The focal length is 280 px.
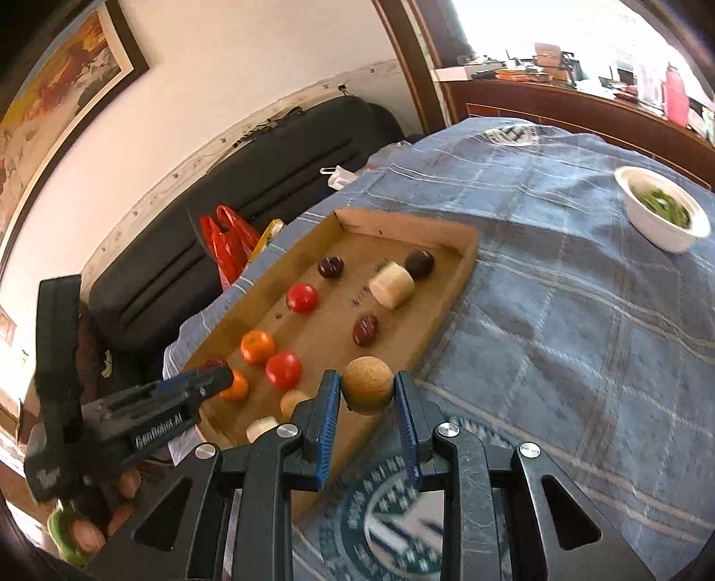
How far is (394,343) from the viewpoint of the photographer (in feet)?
0.77

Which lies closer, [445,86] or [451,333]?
[451,333]

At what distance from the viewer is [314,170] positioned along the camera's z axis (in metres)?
1.07

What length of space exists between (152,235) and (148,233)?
39 millimetres

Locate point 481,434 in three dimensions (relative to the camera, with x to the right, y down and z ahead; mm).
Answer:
(81, 88, 164)

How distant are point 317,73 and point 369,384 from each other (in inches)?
61.75

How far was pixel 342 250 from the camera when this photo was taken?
1.144ft

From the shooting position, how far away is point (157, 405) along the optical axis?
4.28 inches

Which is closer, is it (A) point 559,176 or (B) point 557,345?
(B) point 557,345

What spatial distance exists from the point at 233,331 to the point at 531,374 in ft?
1.00

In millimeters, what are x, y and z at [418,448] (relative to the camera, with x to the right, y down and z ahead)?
(16, 41, 72)

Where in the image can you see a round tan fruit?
(367,384)

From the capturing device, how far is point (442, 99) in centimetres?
110.1

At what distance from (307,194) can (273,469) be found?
114.4cm

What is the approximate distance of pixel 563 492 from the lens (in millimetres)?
45

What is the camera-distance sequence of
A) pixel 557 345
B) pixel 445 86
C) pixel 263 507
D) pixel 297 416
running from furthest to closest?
pixel 445 86, pixel 557 345, pixel 297 416, pixel 263 507

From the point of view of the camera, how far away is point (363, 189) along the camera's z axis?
0.42 metres

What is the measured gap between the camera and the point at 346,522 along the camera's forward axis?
0.498ft
